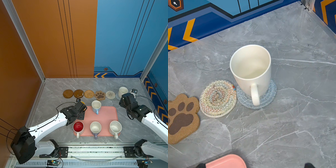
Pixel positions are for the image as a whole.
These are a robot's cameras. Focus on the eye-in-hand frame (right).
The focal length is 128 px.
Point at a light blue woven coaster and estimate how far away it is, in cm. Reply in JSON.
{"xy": [268, 99], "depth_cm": 32.4}
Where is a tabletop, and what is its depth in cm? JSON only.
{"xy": [335, 124], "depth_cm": 28.3}
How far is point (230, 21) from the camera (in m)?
0.487
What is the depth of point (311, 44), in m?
0.389
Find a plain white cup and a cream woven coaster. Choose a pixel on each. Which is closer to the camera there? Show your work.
Plain white cup: at (252, 69), depth ≈ 30.7 cm
Cream woven coaster: at (217, 99), depth ≈ 34.3 cm
Compare the depths: 30.7 < 34.3
Answer: plain white cup
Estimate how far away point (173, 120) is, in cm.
33.3
